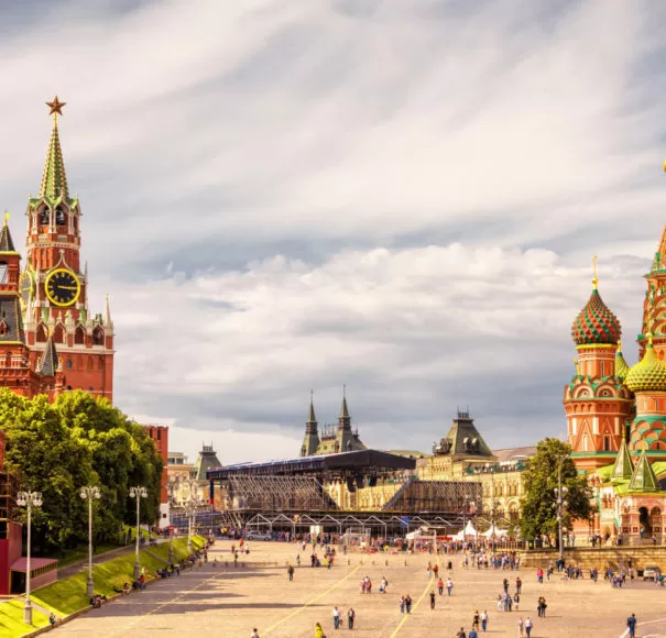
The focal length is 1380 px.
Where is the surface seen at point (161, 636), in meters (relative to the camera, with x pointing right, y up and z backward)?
(-8.73, -16.14, -70.12)

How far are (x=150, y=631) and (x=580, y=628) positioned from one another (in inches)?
909

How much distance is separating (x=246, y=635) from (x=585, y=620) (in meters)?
20.3

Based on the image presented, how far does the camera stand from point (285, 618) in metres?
79.0

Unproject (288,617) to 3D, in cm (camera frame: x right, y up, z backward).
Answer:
(-254, -1723, -7956)

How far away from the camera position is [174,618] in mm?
79312

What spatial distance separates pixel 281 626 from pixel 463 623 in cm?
1030

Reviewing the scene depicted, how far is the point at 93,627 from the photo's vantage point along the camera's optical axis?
247ft

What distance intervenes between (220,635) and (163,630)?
12.5ft

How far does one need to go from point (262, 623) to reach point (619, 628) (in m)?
19.6

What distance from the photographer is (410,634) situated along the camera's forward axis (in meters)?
72.2

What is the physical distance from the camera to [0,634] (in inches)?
2761

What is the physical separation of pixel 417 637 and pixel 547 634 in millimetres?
7106

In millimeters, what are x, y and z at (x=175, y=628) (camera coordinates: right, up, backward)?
(-8442, -16619, -74000)

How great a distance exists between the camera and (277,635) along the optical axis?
7125 cm

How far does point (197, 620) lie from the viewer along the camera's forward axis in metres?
78.1

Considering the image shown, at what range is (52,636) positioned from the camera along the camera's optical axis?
71.4 m

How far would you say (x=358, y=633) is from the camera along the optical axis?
72.6 meters
